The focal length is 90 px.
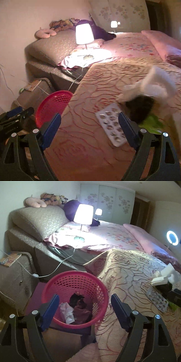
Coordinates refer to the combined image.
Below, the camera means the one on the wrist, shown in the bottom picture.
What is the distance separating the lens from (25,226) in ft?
1.884

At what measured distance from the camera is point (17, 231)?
558mm

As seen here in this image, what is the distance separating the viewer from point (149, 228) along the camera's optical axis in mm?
2664

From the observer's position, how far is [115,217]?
292.2 centimetres

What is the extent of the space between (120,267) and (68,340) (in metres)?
0.688

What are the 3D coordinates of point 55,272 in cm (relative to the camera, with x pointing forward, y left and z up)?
(76.9, 33.2, -1.3)

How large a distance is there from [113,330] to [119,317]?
88 mm

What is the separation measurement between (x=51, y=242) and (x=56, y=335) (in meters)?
0.832

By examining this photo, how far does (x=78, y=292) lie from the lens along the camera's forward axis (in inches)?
14.46

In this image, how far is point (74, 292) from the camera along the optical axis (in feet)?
1.204

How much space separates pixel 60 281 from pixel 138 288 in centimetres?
26.5

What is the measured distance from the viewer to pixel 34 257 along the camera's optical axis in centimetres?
67.8

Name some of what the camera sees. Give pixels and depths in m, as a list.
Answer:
- red basket [102,291]: 0.281 m

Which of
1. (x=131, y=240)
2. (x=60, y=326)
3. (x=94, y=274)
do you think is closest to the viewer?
(x=60, y=326)

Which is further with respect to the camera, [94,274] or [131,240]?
[131,240]

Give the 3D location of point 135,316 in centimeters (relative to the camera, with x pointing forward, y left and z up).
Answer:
(6.5, -4.3, -4.2)

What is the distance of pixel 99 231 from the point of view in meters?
1.105

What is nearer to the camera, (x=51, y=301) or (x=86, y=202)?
(x=51, y=301)
